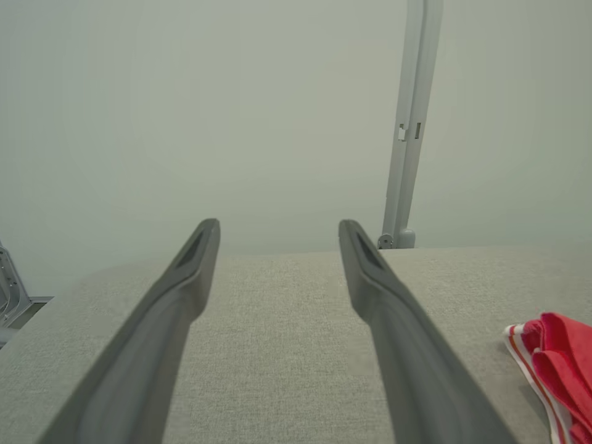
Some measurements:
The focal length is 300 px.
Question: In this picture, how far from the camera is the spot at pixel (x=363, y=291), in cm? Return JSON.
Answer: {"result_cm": 8.5}

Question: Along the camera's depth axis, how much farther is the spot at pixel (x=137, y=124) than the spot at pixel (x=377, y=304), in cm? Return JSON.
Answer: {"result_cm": 52.5}

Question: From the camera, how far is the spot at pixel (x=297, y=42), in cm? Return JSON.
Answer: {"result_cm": 56.7}

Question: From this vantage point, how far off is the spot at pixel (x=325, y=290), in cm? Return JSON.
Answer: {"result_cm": 35.5}

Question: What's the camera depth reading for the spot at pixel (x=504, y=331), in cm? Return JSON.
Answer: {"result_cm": 29.5}

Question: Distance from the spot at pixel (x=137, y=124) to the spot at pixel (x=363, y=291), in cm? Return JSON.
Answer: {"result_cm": 66.8}

